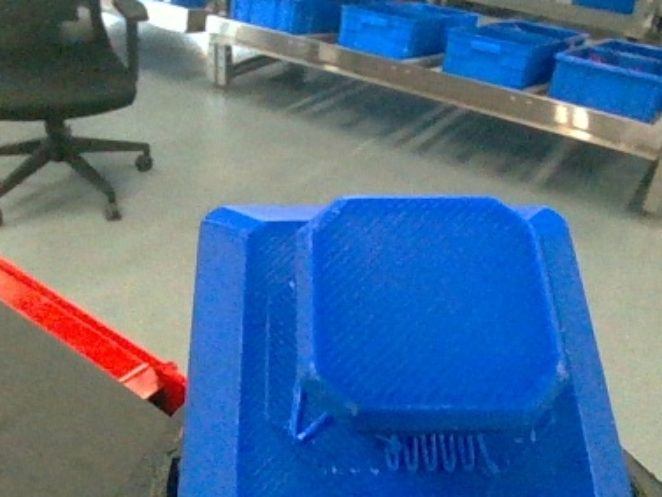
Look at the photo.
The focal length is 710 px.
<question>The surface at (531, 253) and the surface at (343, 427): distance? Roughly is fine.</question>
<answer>about 3cm</answer>
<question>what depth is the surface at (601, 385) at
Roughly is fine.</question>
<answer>about 8cm</answer>
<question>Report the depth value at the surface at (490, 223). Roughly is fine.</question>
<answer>about 8cm</answer>
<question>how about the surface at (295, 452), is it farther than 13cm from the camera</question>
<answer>no</answer>
